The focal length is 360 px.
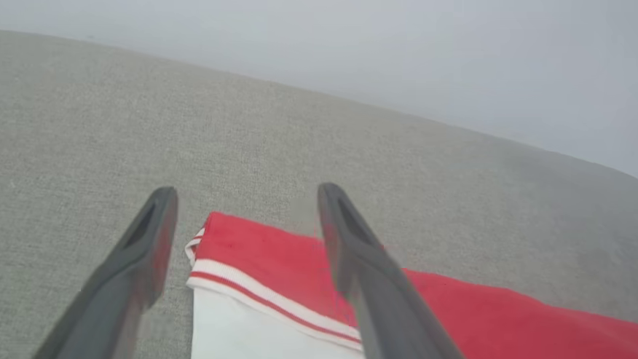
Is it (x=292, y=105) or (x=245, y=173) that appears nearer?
(x=245, y=173)

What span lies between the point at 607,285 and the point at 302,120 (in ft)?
1.08

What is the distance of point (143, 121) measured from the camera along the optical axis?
0.31 m

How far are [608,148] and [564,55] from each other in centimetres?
29.7

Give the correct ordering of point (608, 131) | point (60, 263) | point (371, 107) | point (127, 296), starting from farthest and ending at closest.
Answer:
1. point (608, 131)
2. point (371, 107)
3. point (60, 263)
4. point (127, 296)

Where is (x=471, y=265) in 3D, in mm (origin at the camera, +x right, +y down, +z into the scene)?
(124, 70, 317)

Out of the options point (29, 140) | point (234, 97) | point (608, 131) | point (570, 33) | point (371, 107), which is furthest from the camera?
point (608, 131)

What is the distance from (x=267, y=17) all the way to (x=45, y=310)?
52.9 centimetres

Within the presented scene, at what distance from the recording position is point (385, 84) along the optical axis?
0.69 meters

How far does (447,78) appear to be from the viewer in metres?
0.69

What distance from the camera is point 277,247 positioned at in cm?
24.3

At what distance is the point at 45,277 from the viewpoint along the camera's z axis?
18.7 cm

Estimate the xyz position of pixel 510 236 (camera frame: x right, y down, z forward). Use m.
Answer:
(0.178, 0.053, 0.365)

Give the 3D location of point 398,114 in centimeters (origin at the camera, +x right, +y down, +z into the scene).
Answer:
(10.5, -8.9, 50.5)

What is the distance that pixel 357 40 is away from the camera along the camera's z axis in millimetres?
622

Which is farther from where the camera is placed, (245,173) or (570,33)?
(570,33)

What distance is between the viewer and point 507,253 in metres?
0.34

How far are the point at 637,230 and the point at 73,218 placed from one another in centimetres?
60.2

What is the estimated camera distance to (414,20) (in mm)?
613

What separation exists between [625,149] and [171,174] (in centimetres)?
98.8

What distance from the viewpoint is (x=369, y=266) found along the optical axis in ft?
0.26

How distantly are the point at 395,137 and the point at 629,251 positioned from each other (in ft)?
0.90

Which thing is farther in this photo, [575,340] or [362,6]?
[362,6]
